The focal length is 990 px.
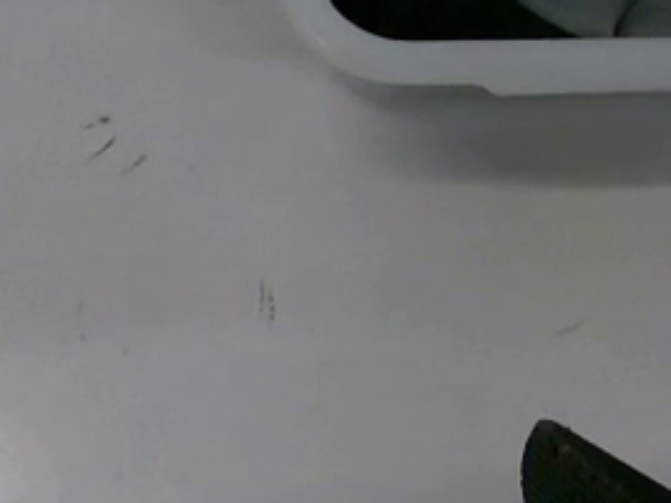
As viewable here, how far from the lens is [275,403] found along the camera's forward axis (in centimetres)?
37.0

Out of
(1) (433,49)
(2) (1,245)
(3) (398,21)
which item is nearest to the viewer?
(1) (433,49)

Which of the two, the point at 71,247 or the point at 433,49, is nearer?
the point at 433,49

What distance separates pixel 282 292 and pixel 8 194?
0.370 ft

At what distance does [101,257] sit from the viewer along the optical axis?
376mm

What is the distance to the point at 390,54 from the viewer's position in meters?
0.300

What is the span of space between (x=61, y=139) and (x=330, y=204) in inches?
4.29

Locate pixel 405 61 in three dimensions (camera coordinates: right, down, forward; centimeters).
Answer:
(2.1, -5.6, 30.1)

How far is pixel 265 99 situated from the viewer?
40.1 centimetres

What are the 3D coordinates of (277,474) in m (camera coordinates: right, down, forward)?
(-0.022, 0.083, 0.364)

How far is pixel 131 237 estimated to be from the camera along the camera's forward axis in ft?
1.244

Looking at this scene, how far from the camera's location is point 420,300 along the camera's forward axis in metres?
0.389

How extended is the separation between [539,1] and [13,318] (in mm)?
218

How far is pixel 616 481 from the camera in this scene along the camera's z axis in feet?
0.378

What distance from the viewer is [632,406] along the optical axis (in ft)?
1.277

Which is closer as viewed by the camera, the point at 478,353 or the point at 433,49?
the point at 433,49

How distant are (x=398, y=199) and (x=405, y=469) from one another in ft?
0.347

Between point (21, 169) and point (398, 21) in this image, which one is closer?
point (398, 21)

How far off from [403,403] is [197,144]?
130 millimetres

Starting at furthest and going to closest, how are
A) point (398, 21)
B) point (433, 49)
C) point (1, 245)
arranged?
point (1, 245), point (398, 21), point (433, 49)

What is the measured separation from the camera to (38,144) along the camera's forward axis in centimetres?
38.4

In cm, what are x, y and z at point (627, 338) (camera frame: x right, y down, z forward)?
(11.5, 3.5, 39.6)

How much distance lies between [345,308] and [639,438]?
12.5 cm
